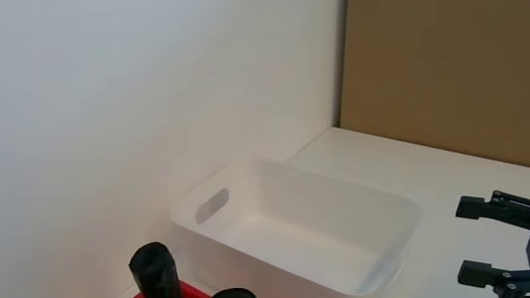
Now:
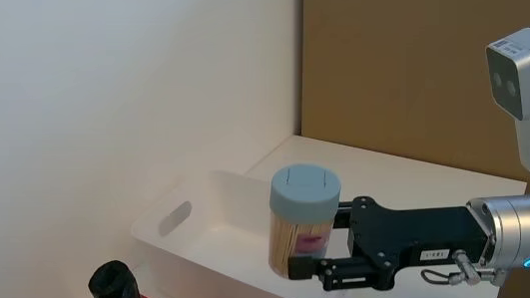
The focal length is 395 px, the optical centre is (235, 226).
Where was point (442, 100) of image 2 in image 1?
[496, 87]
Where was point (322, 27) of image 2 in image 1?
[368, 12]
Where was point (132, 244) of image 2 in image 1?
[170, 230]
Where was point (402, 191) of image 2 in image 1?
[449, 184]
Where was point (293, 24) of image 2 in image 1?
[338, 10]
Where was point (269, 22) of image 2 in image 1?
[313, 7]
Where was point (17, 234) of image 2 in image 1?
[61, 214]
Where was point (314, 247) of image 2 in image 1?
moved
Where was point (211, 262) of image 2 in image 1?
[248, 250]
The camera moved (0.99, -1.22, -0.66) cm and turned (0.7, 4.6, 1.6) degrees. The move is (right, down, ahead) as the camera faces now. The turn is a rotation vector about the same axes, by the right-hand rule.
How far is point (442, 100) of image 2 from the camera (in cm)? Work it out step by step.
In image 1: (496, 87)
Lens distortion: small
With the camera's turn undone = (496, 87) rotated by (-0.7, -4.6, -1.6) degrees = (448, 92)
Parallax in y = 92 − 100 = -8 px, too small to triangulate
Depth by eye ≈ 75.5 cm
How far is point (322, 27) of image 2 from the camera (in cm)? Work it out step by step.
In image 1: (368, 12)
Lens distortion: small
With the camera's turn undone = (368, 12) rotated by (-0.7, -4.6, -1.6) degrees = (327, 20)
Parallax in y = 20 − 27 = -7 px, too small to triangulate
Depth by eye ≈ 82.0 cm
